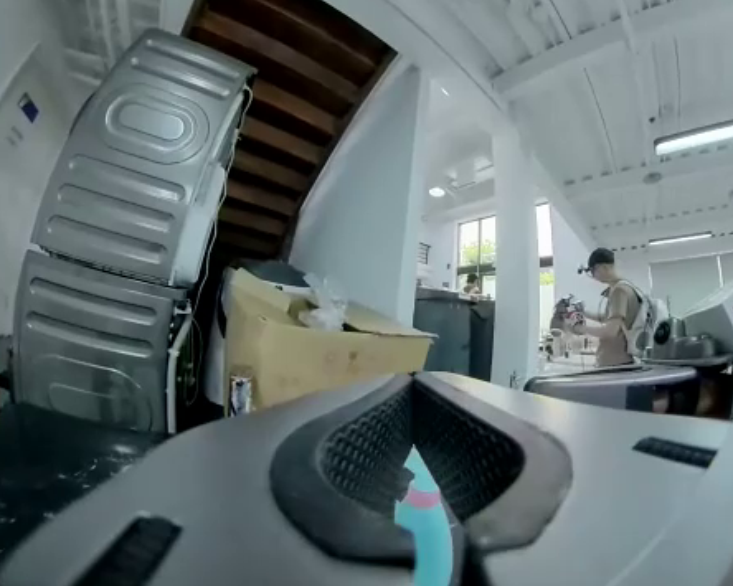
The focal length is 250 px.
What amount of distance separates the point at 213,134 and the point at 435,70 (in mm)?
1348

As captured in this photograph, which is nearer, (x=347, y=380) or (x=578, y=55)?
(x=347, y=380)

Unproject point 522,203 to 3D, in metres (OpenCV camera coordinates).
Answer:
(1.067, -0.597, 1.428)

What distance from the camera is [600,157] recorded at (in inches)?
69.45

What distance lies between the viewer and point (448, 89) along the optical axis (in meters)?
1.28

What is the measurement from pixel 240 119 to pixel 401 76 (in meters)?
1.16

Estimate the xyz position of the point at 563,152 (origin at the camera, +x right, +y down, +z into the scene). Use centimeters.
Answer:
(210.2, -147.3, 190.0)

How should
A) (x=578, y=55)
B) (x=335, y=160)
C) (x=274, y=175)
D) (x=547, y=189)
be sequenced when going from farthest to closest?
(x=547, y=189) → (x=335, y=160) → (x=274, y=175) → (x=578, y=55)

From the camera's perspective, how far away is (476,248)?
11.854ft

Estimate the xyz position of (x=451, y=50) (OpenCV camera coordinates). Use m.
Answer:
(0.459, -1.426, 0.998)

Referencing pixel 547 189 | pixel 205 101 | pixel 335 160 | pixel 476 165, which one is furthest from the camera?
pixel 476 165

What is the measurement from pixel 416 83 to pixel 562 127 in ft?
5.26

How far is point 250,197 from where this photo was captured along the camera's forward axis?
195.6cm

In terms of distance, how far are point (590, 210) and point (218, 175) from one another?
15.602 feet

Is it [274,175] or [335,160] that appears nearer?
[274,175]

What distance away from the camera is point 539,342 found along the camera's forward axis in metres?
1.41

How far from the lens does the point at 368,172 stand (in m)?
1.45

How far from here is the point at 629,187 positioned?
1795mm

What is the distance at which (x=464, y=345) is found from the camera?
4.942 feet

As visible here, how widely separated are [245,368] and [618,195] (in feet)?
14.70

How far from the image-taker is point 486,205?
3.33 m

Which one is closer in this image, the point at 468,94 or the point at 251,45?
the point at 251,45

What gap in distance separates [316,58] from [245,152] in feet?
2.87
